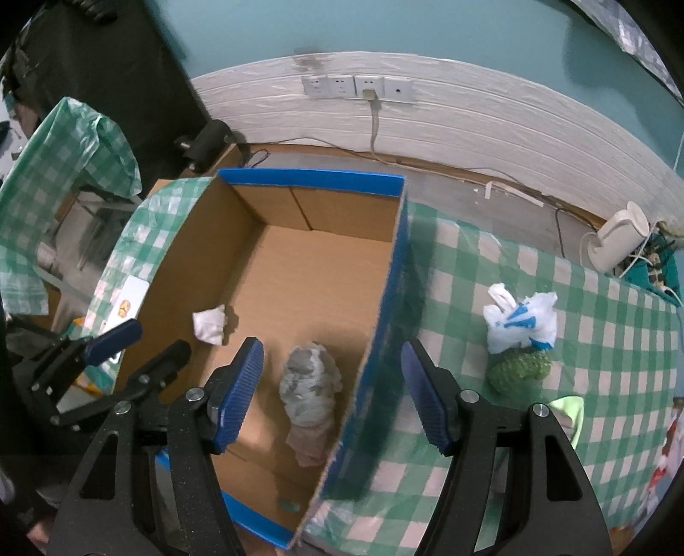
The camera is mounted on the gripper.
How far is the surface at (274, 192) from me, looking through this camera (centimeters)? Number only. 29.1
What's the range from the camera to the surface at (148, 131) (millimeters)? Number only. 678
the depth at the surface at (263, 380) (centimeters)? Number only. 27.6
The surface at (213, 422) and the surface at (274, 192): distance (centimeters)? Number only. 26.7
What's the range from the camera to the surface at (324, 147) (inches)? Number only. 35.9
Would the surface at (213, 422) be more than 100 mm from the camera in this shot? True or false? False
